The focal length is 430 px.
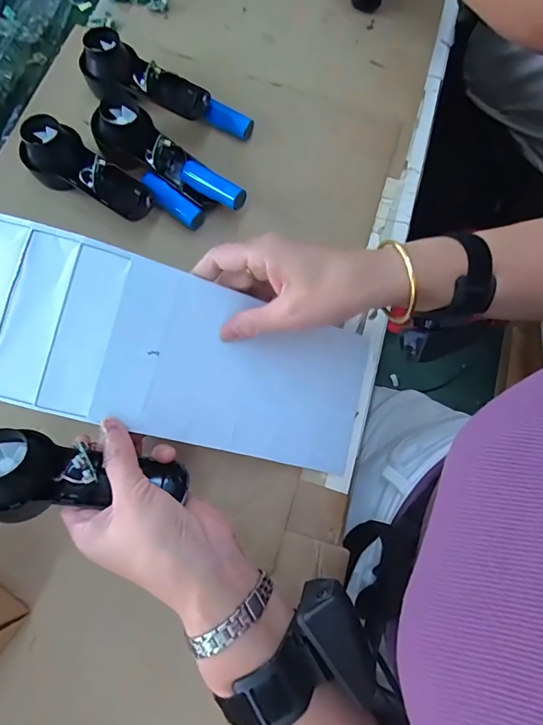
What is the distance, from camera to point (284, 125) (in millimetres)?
501

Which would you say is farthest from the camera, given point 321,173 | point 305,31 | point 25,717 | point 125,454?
point 305,31

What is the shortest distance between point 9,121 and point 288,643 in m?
0.599

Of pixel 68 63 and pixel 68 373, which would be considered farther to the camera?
pixel 68 63

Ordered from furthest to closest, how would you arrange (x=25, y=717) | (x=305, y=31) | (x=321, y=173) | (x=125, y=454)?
(x=305, y=31)
(x=321, y=173)
(x=25, y=717)
(x=125, y=454)

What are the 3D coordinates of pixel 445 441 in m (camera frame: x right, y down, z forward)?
(0.179, 0.081, 0.440)

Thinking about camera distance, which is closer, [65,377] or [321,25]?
[65,377]

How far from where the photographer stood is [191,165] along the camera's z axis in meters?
0.444

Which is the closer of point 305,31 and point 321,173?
point 321,173

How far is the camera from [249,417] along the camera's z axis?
0.355 metres

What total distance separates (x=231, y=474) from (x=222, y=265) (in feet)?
0.589

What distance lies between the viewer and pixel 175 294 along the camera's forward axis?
333mm

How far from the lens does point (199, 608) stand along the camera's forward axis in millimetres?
252

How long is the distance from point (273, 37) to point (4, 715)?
2.422 ft

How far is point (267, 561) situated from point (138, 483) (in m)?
0.140

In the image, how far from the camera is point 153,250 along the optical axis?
45.7 centimetres

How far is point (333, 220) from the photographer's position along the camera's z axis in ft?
1.535

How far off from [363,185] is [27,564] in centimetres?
50.1

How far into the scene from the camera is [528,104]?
60.7cm

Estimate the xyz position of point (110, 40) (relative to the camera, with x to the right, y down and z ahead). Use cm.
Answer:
(-17.3, -34.6, 46.1)

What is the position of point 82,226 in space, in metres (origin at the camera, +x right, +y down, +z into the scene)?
(-0.202, -0.145, 0.457)

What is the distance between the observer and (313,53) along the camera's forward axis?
535 mm

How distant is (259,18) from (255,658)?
26.60 inches
